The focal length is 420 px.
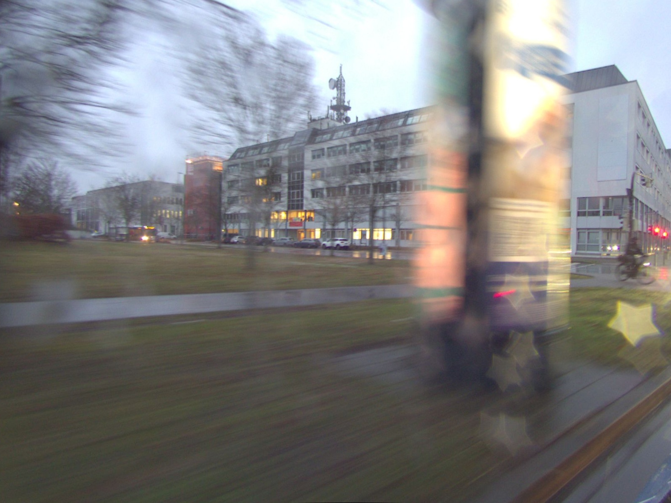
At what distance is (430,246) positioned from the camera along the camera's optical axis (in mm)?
4382

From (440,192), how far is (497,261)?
2.92ft

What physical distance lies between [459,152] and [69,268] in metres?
16.0

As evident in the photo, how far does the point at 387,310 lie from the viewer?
23.8ft

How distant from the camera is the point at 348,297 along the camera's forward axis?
9068mm

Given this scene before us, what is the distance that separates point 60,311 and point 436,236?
20.2ft

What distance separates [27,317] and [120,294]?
7.85ft

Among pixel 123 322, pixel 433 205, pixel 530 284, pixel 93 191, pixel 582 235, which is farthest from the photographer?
pixel 93 191

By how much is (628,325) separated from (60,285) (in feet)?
37.8

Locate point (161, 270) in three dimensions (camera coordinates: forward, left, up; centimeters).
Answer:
(1618, 662, -72)

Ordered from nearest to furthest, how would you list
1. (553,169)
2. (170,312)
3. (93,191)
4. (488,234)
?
(488,234) → (170,312) → (553,169) → (93,191)

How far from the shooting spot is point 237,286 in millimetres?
10168

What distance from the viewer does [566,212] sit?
52.8m

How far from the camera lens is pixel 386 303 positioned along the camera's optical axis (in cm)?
826

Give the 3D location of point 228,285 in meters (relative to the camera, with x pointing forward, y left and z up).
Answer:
(10.37, 2.62, -0.81)

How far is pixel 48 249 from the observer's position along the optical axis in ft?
89.6

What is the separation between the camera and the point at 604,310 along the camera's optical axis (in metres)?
7.75

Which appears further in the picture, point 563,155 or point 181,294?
point 563,155

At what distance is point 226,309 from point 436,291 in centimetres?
424

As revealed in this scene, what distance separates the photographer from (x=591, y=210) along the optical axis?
51.1m

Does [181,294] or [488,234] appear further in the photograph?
[181,294]

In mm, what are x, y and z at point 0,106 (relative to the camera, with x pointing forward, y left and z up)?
(4253, 3324, 1389)

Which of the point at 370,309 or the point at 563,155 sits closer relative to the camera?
the point at 370,309
